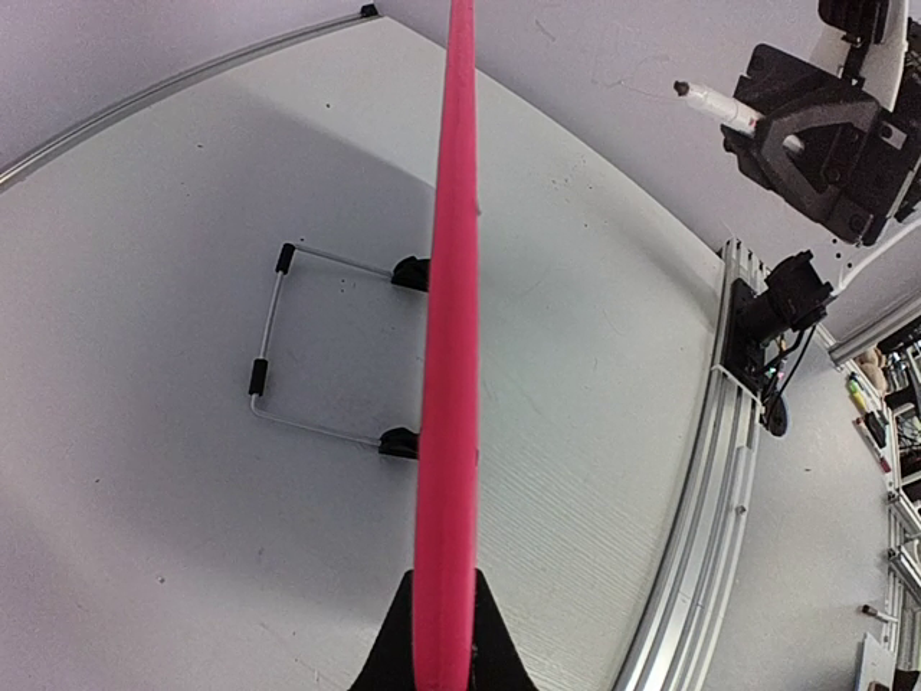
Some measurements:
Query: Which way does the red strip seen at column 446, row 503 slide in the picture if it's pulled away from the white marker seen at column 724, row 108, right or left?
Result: left
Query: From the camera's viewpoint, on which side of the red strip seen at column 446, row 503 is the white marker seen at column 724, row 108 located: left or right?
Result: right
